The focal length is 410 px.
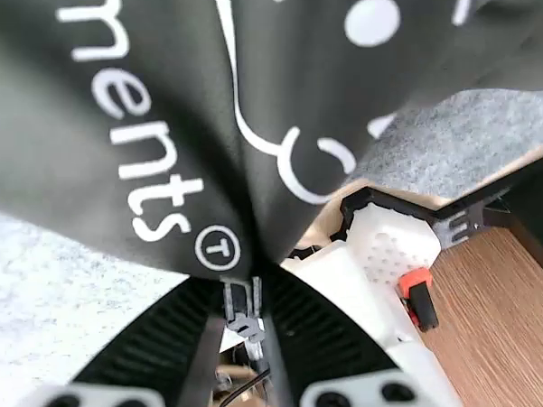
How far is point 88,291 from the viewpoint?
0.197 metres

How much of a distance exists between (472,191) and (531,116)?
4.9 centimetres

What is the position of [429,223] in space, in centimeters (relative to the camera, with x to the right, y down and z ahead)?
(9.1, 1.1, 24.0)

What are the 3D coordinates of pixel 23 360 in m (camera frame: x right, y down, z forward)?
(-0.133, 0.084, 0.219)

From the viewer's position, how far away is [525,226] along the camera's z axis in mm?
228

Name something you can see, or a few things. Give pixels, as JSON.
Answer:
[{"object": "printed cloth", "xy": [166, 122]}]

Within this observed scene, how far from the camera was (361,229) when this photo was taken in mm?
212

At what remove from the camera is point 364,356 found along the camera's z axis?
3.46 inches

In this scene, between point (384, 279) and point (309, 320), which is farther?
point (384, 279)

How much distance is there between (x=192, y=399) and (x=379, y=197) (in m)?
0.150

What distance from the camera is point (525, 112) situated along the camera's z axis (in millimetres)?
199

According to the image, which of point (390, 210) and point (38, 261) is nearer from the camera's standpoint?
point (38, 261)

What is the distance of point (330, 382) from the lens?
0.082 metres

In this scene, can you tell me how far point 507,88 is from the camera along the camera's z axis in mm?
179

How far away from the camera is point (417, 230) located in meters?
0.223

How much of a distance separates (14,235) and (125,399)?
11.8cm

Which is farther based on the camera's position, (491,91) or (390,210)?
(390,210)

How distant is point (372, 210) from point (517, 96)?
0.271 feet
